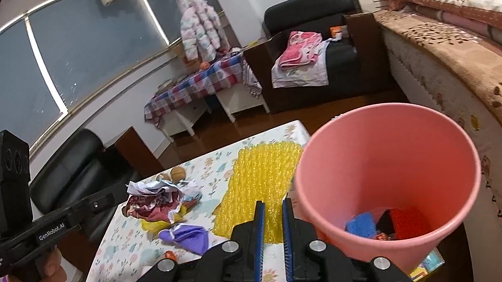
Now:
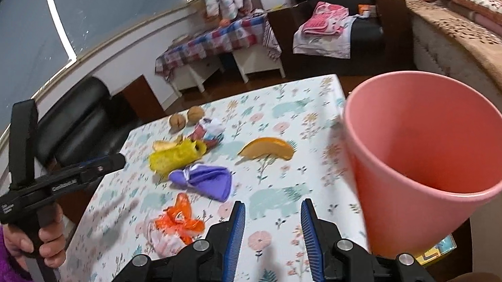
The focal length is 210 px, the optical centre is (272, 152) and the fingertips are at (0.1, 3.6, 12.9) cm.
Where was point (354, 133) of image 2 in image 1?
[303, 195]
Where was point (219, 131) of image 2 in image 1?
[196, 192]
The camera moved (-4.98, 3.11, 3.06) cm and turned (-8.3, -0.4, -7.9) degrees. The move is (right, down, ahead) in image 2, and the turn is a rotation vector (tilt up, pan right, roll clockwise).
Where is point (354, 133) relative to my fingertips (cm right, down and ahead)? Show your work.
Same point in image 1: (303, 195)
Lens distortion: too large to triangulate
Depth by eye ≈ 18.8 cm
Right of the camera ≈ 7.7 cm
Down from the camera ≈ -1.8 cm
Offset = (right, down, depth) - fingertips = (7.7, -1.8, 18.8) - (0.1, 3.6, 12.9) = (7.6, -5.4, 5.9) cm
Would closing now pinch that exact spot? no
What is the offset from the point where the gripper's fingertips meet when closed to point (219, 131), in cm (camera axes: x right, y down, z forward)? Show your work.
Same point in image 1: (196, 192)
Lens distortion: too large to triangulate
Depth by eye ≈ 29.3 cm
Right of the camera ≈ -7.5 cm
Down from the camera ≈ -3.1 cm
Offset = (right, down, depth) - fingertips = (-7.5, -3.1, 29.3) - (0.1, 3.6, 12.9) = (-7.6, -6.7, 16.4) cm
Would closing now pinch that exact spot? no
